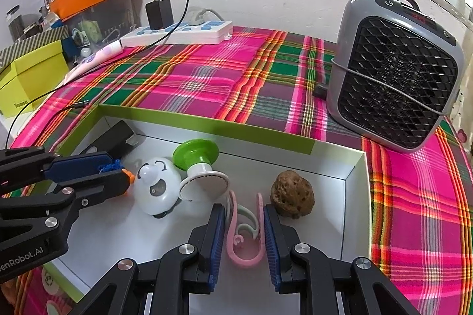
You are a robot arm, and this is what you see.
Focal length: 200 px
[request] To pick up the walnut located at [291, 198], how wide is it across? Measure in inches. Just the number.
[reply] 1
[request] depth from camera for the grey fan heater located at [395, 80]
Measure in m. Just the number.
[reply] 0.12
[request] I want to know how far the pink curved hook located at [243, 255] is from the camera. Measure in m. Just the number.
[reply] 0.11
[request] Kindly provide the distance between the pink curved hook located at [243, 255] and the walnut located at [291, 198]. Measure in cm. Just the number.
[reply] 4
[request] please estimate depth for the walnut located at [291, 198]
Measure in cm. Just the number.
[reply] 11
